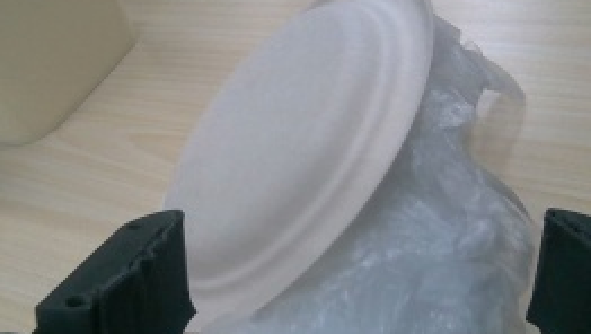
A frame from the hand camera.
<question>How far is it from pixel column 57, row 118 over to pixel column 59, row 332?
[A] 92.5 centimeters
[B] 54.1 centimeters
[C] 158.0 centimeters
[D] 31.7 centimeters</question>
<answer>D</answer>
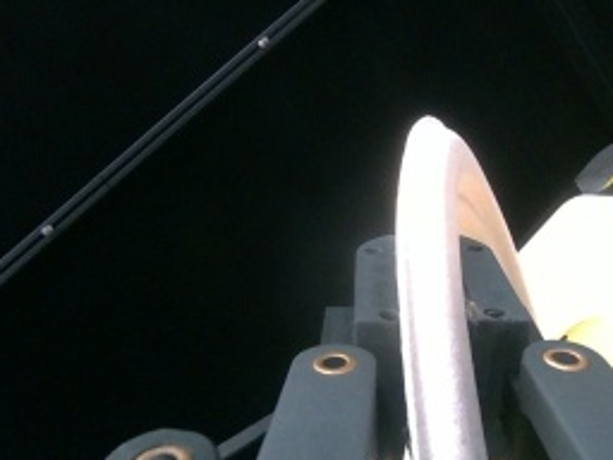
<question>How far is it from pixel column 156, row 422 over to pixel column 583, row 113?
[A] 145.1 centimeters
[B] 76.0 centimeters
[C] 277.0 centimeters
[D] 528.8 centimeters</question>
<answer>A</answer>
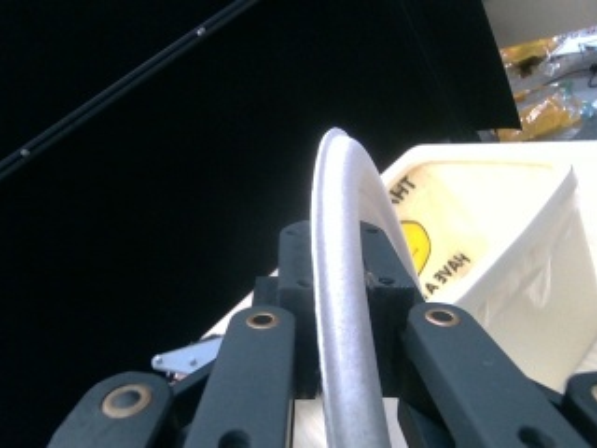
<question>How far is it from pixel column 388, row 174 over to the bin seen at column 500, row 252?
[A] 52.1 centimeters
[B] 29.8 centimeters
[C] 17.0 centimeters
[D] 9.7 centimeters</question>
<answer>C</answer>
